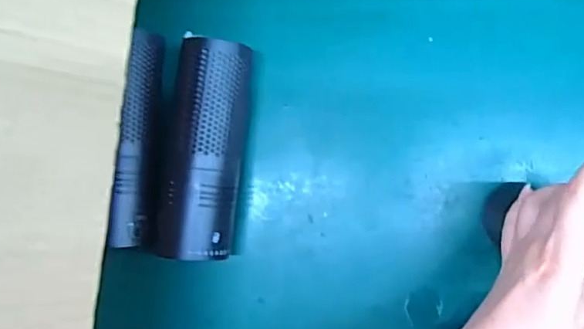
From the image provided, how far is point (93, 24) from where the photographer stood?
0.996 feet

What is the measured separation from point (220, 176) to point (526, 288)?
23.4 centimetres

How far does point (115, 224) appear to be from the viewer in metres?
0.42

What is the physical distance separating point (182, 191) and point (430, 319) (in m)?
0.21

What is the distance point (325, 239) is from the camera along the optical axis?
447 millimetres

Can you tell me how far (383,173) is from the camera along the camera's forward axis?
449mm

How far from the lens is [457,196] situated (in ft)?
1.43

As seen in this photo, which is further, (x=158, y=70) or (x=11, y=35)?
(x=158, y=70)

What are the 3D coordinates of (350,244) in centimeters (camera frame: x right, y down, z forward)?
(4.8, 6.4, 44.5)

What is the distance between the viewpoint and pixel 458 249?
1.419ft

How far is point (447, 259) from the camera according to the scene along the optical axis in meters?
0.43

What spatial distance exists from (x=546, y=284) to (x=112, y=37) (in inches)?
10.44

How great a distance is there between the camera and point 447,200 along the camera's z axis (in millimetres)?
436

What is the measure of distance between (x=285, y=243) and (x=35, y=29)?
240mm

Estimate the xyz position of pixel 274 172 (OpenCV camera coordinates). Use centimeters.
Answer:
(-1.3, 0.6, 46.1)

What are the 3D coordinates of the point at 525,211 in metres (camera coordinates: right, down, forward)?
(0.146, 0.030, 0.330)

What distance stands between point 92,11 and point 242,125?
0.531ft

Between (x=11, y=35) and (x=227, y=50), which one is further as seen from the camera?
(x=227, y=50)

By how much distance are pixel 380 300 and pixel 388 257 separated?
0.111ft

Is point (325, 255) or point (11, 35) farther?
point (325, 255)

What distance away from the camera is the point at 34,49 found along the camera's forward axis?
28.8cm
